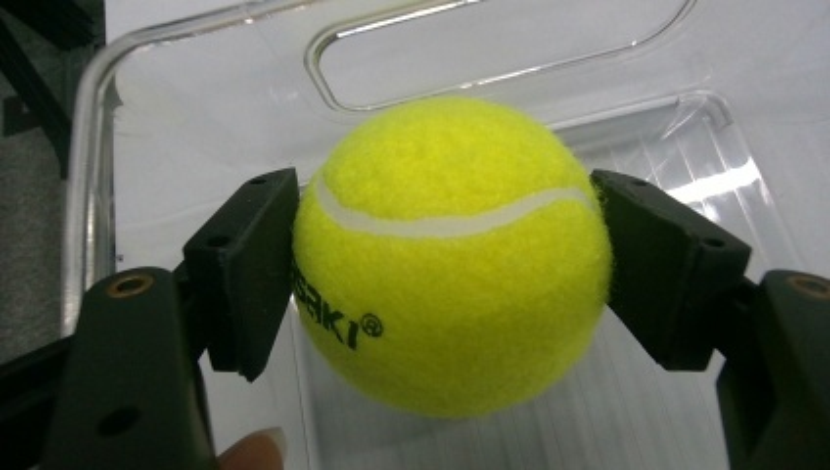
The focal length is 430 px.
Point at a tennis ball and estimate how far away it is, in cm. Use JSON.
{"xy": [453, 249], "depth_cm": 7.5}
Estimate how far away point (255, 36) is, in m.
0.169
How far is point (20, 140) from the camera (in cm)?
100.7
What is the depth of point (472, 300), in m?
0.074
